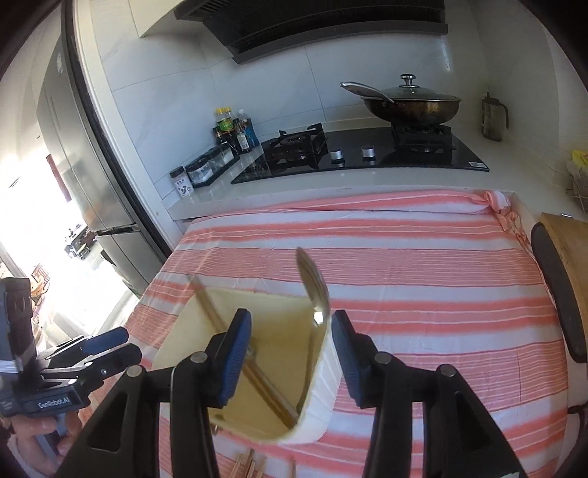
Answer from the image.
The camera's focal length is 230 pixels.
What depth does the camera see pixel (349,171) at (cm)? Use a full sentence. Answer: The z-distance from the camera to pixel (349,171) is 51.9 cm.
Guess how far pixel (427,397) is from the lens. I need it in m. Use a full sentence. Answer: The z-distance from the camera to pixel (427,397) is 0.060 m.
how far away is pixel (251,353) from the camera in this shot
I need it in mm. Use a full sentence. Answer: Pixel (251,353) sits 295 mm from the camera.
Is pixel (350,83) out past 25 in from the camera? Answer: no
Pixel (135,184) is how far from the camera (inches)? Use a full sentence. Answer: The range from the camera to pixel (135,184) is 23.2 in.
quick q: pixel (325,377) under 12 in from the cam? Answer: yes
